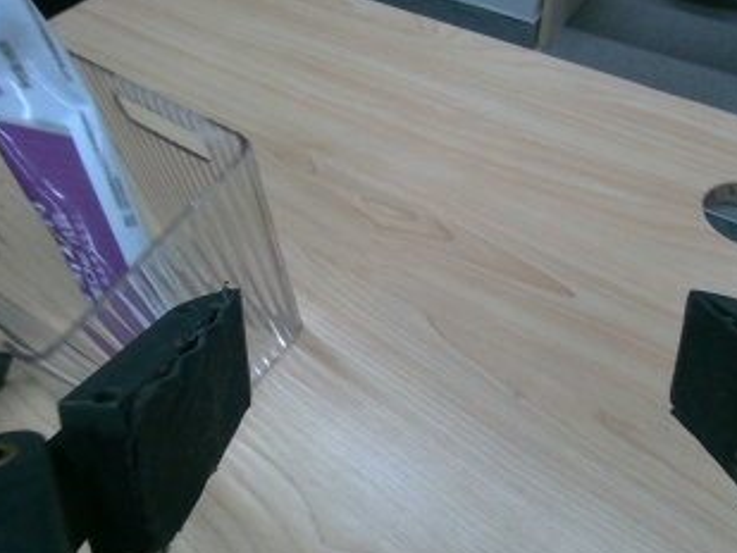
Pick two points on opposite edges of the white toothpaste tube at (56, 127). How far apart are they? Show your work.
Real size ≈ 3.7 cm
Opposite edges: (5, 157), (94, 105)
Size in the image = √((94 − 5)² + (157 − 105)²) = 103 px
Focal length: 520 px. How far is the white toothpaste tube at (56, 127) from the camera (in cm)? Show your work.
Distance from the camera = focal length × real size / size in the image = 520 × 3.7 / 103 = 18.7 cm
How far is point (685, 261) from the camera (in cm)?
27.4
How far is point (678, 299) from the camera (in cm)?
26.2
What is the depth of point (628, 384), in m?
0.237
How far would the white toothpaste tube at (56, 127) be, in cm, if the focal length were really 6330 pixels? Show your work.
Distance from the camera = focal length × real size / size in the image = 6330 × 3.7 / 103 = 227.4 cm
